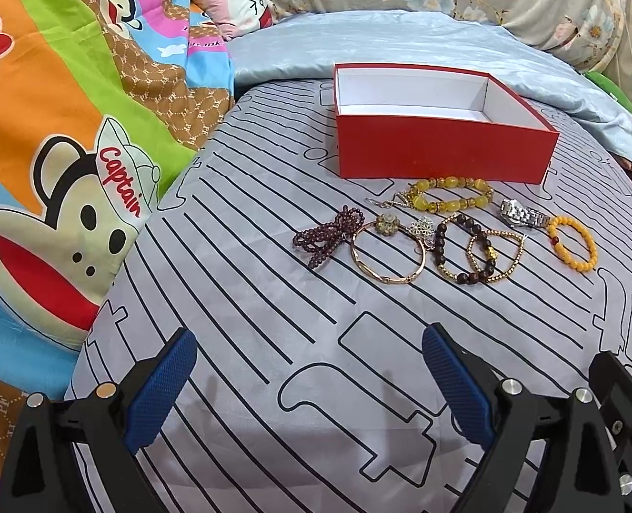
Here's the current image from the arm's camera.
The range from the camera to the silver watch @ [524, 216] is 211 mm.
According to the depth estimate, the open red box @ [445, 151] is 235 mm from the camera.
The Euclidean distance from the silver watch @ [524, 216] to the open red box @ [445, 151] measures 94 mm.
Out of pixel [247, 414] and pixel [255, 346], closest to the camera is pixel [247, 414].
